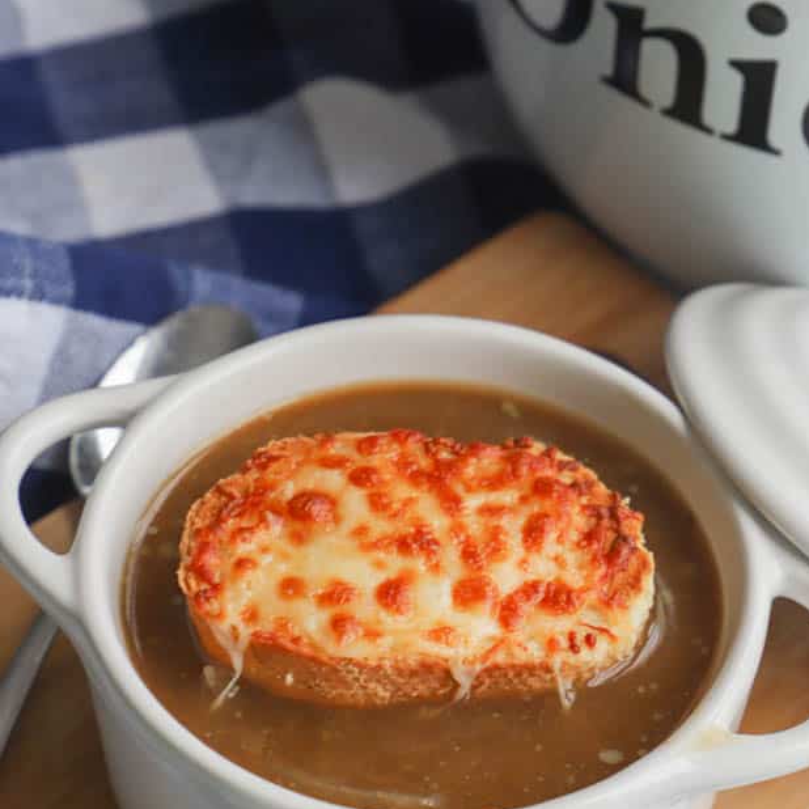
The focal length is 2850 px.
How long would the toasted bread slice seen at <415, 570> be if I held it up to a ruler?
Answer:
Roughly 3.2 inches at its longest.
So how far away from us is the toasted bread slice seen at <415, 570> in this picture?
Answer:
It's roughly 19.0 inches from the lens.
